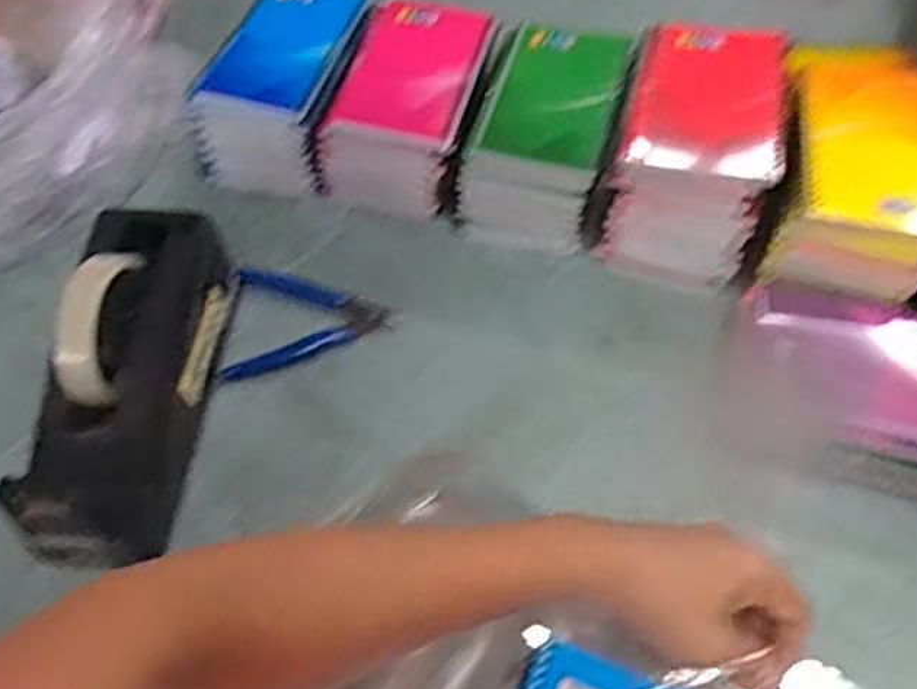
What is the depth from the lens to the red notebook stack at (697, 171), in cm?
59.6
